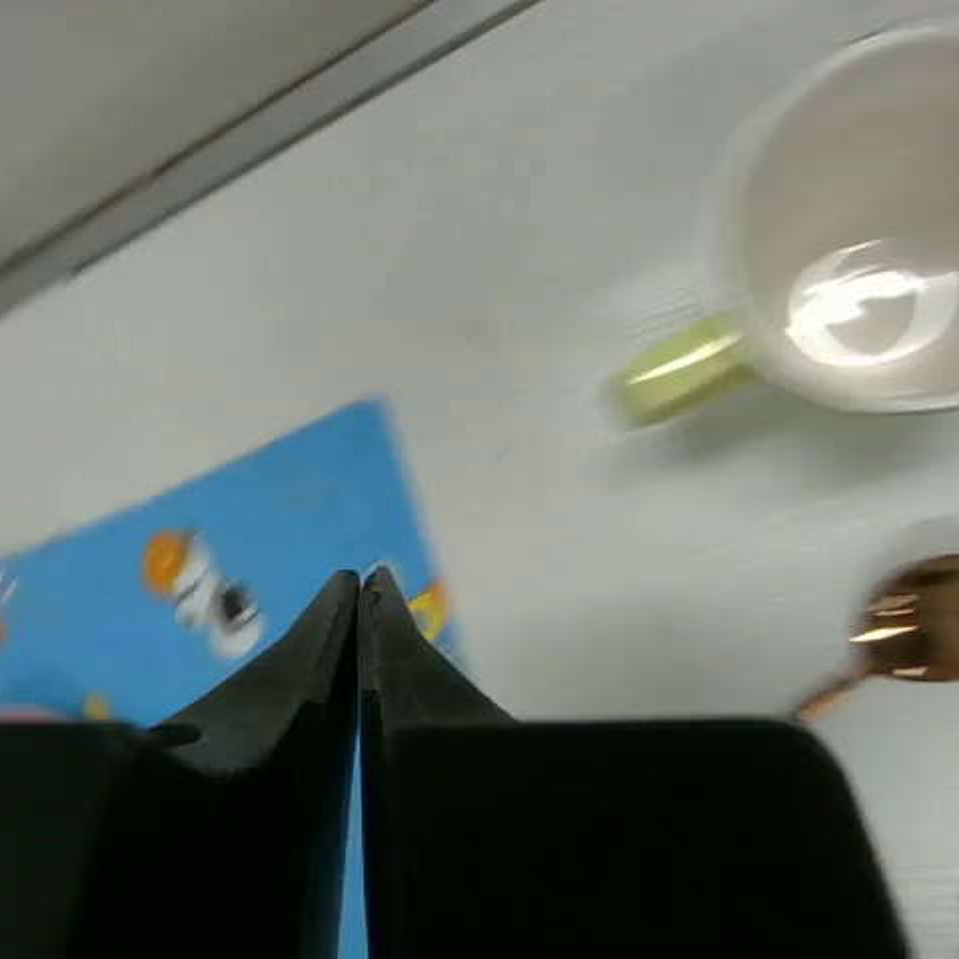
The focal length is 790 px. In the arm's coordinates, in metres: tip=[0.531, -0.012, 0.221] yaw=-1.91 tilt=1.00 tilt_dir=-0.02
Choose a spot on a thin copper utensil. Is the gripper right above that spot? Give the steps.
Thin copper utensil: at (942, 620)
Spot straight below the gripper: (586, 554)
Offset right in the image ≈ 0.119 m
Offset up in the image ≈ -0.022 m
Image right, in the arm's axes = (cos(yaw), sin(yaw)) = (cos(-1.91), sin(-1.91)) = (-0.333, -0.943)
Image up, in the arm's axes = (-sin(yaw), cos(yaw)) = (0.943, -0.333)
Move = offset right × image right + offset up × image up = 0.119 × (-0.333, -0.943) + (-0.022) × (0.943, -0.333) = (-0.060, -0.105) m
Goal = tip + move = (0.531, -0.012) + (-0.060, -0.105) = (0.471, -0.117) m
Distance to move = √((-0.060)² + (-0.105)²) = 0.121 m
Lined up (within 0.02 m)? 0.121 ≥ 0.02, so no
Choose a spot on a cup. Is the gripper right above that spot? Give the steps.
Cup: at (920, 124)
Spot straight below the gripper: (586, 554)
Offset right in the image ≈ 0.103 m
Offset up in the image ≈ 0.100 m
Image right, in the arm's axes = (cos(yaw), sin(yaw)) = (cos(-1.91), sin(-1.91)) = (-0.333, -0.943)
Image up, in the arm's axes = (-sin(yaw), cos(yaw)) = (0.943, -0.333)
Move = offset right × image right + offset up × image up = 0.103 × (-0.333, -0.943) + 0.100 × (0.943, -0.333) = (0.060, -0.130) m
Goal = tip + move = (0.531, -0.012) + (0.060, -0.130) = (0.591, -0.142) m
Distance to move = √(0.060² + (-0.130)²) = 0.143 m
Lined up (within 0.02 m)? 0.143 ≥ 0.02, so no
